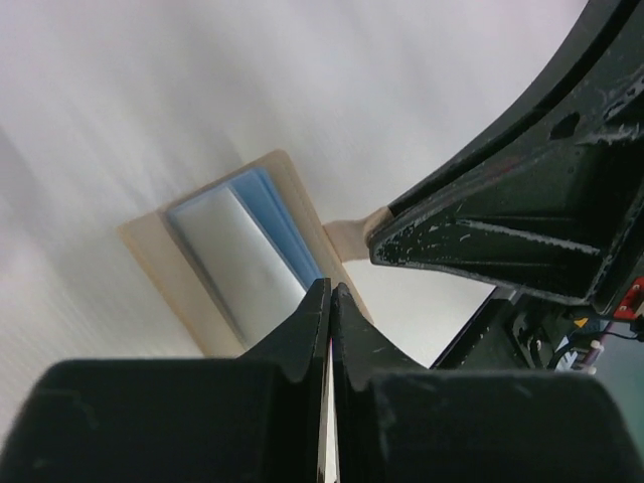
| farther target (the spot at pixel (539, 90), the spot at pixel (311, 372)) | spot at pixel (539, 90) |
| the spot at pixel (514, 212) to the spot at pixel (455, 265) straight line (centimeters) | 3 |
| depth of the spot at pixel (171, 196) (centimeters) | 21 |
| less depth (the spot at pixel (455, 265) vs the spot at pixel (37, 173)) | spot at pixel (455, 265) |
